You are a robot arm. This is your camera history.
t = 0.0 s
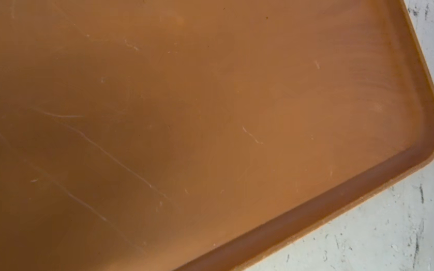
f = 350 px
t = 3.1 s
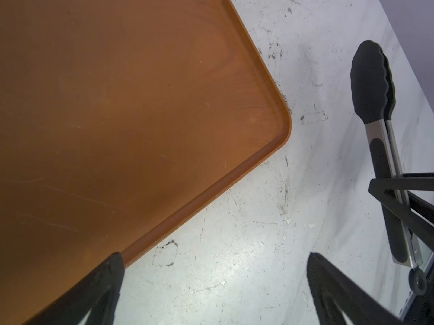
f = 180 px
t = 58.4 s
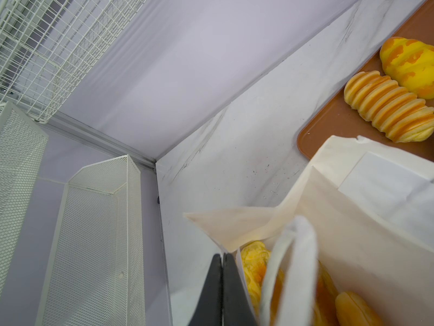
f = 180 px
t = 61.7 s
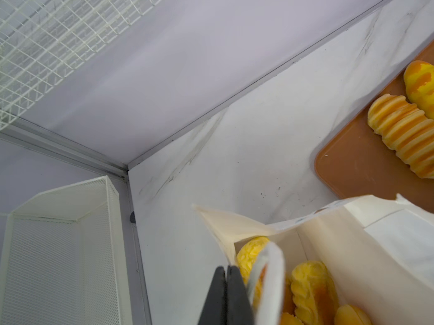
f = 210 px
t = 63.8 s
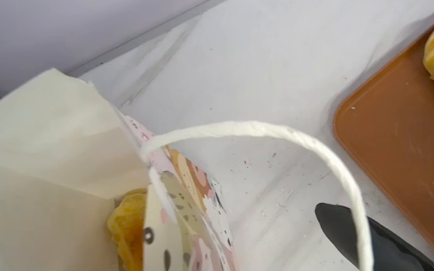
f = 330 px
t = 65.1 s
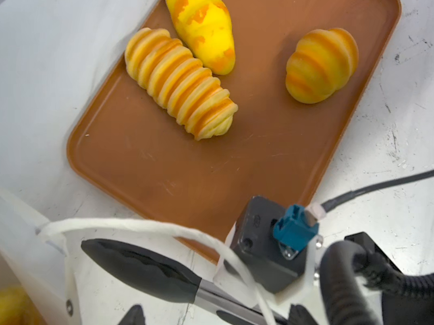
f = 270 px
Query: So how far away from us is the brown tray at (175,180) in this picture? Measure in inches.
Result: 12.3 inches
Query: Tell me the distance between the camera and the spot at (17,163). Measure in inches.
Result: 12.7 inches
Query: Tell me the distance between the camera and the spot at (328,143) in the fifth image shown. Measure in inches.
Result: 14.5 inches
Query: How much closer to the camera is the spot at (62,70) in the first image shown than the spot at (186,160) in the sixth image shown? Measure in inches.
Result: 6.5 inches
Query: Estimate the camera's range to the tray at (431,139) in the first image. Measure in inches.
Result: 10.3 inches
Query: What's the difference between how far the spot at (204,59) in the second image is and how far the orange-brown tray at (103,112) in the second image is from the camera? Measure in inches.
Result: 1.7 inches
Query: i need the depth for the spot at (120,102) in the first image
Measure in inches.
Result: 6.4 inches
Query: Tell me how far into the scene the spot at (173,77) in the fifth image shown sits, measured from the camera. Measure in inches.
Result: 18.0 inches
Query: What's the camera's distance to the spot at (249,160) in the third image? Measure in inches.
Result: 17.0 inches
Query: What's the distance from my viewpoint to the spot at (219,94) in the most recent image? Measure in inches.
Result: 11.4 inches
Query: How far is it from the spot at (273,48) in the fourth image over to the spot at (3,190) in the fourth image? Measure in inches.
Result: 21.6 inches
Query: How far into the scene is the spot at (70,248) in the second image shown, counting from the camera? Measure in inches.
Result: 5.6 inches
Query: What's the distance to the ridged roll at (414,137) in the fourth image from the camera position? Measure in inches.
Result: 11.4 inches
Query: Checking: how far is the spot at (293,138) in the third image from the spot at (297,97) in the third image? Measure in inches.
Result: 3.9 inches
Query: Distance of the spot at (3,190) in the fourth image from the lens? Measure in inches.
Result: 13.9 inches
